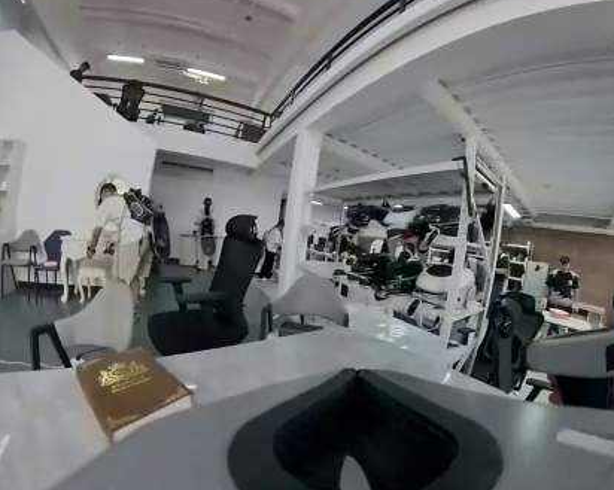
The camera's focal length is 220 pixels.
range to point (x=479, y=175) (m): 1.052
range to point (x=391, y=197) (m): 2.213
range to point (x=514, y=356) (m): 1.238
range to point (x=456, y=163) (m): 1.018
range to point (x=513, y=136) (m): 1.835
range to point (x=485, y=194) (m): 1.317
